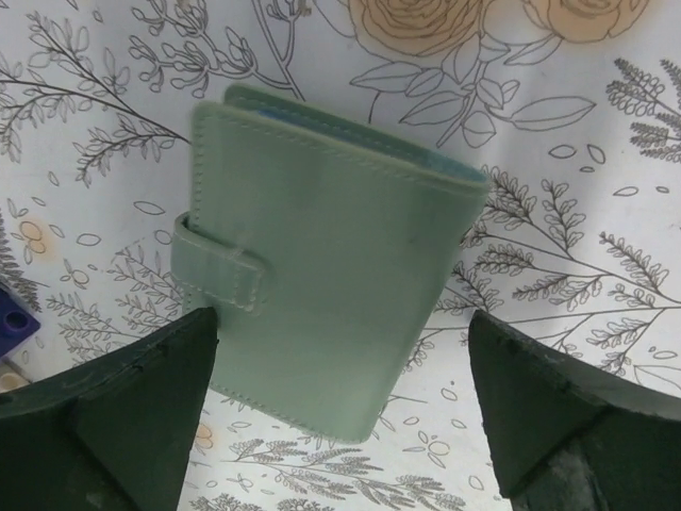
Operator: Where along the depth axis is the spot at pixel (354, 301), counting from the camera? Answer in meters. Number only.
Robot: 0.135
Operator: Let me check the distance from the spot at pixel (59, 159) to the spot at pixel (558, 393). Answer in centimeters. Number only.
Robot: 16.6
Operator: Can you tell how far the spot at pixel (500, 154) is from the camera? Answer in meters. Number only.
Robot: 0.127
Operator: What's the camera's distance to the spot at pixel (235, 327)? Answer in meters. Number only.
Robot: 0.146
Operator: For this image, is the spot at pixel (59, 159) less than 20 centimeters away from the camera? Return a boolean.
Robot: true
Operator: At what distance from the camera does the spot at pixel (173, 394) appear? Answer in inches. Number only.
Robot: 4.4
